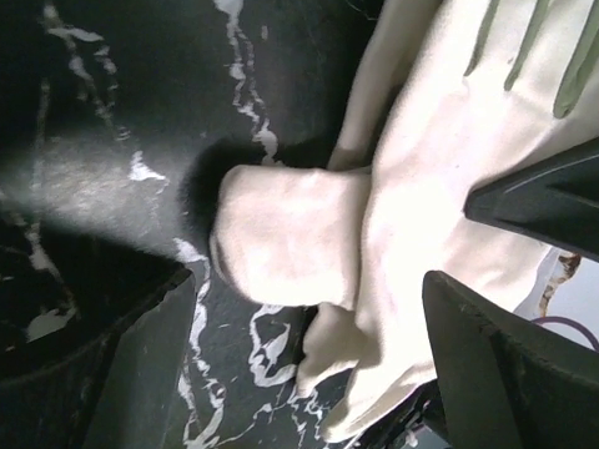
- What's the camera depth reading for the fabric at (x=549, y=14)?
- Maybe 0.179 m.
- With respect to the gripper, is the fabric at (x=549, y=14) located on the left or on the right?
- Right, as far as I can tell.
